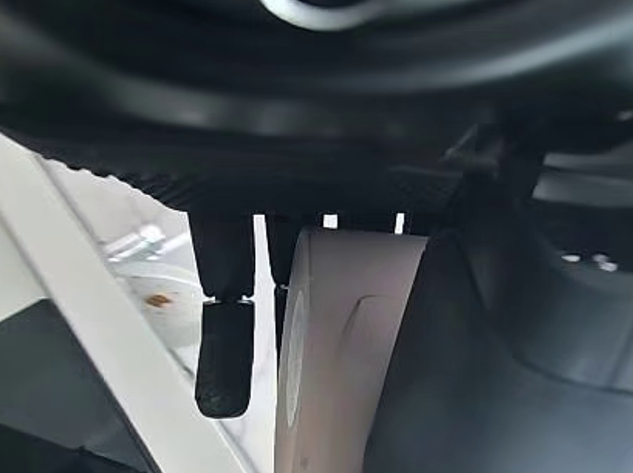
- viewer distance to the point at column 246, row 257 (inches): 5.4
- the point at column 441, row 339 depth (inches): 2.3
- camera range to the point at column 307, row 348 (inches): 3.5
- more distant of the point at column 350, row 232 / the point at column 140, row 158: point at column 350, row 232
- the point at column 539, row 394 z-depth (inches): 2.0
